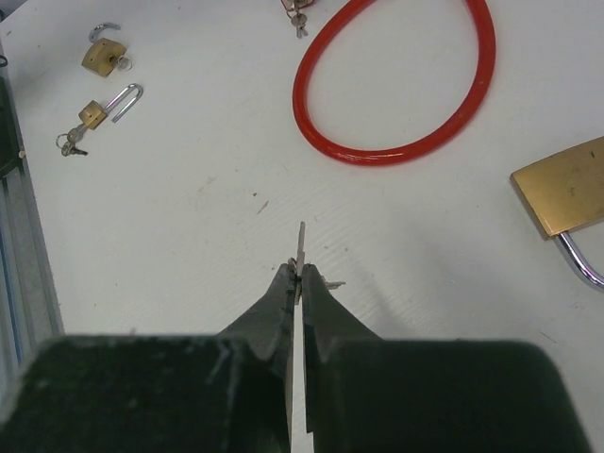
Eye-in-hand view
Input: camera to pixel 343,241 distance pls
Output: ~11.5 inches.
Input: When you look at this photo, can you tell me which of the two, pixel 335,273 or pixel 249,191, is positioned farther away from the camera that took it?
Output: Pixel 249,191.
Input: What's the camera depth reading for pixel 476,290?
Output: ~9.8 inches.
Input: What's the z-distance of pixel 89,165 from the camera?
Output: ~16.7 inches.
